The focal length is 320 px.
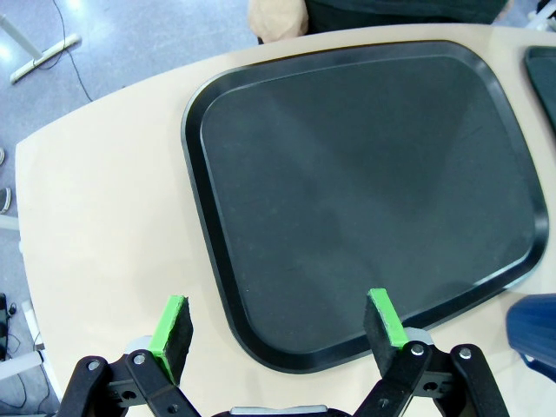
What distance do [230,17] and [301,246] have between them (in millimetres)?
1377

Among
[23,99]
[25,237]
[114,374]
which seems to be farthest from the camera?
[23,99]

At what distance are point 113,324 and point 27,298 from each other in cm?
131.5

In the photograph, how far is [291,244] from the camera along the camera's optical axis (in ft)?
0.819

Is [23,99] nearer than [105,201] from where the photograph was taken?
No

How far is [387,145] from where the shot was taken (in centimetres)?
26.5

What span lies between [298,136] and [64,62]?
162.9cm

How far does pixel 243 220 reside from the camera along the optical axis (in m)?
0.251

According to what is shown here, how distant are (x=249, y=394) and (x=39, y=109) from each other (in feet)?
5.380

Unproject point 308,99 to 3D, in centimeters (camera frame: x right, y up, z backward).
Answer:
(2.8, 10.2, -26.9)

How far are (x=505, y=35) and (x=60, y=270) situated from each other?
0.605 m

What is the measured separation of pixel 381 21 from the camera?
13.53 inches

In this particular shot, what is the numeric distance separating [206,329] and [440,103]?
304 millimetres

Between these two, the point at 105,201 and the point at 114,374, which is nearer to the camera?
the point at 114,374

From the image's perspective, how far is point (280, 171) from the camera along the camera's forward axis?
0.258 metres

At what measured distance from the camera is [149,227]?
25.1cm

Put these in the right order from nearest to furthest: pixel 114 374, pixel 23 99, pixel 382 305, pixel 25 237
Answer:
pixel 114 374 < pixel 382 305 < pixel 25 237 < pixel 23 99

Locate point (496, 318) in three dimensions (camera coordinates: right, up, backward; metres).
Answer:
(0.219, -0.105, -0.249)

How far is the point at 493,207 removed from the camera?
0.261 meters

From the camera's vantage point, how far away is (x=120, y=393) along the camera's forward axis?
0.086 m

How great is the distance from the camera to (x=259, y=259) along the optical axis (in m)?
0.247

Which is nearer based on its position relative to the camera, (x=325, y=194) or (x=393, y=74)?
(x=325, y=194)

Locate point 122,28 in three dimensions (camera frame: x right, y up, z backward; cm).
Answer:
(-76.9, 92.2, -124.0)
